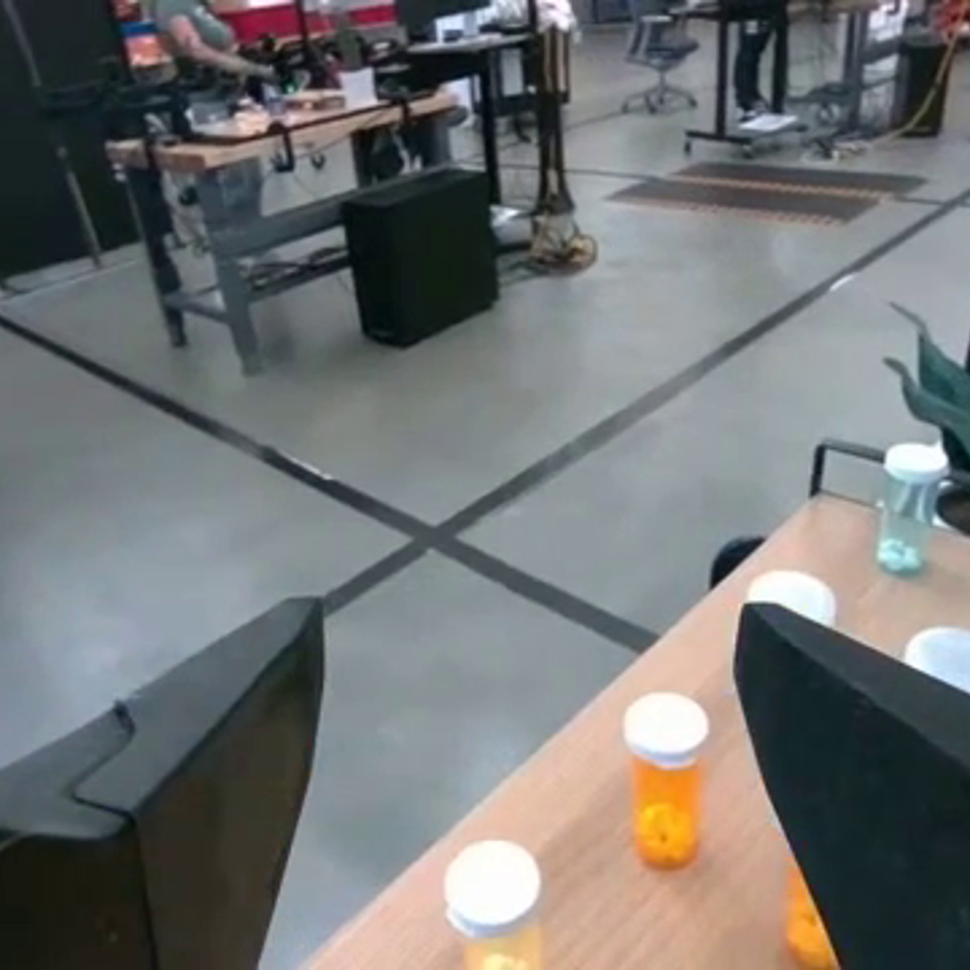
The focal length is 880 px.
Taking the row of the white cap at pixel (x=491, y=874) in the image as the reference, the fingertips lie above it.
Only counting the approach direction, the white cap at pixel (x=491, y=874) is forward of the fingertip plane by 9 cm.
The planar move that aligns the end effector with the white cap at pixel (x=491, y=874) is 0 cm to the left and 13 cm down.
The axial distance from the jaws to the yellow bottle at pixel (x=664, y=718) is 15 cm.
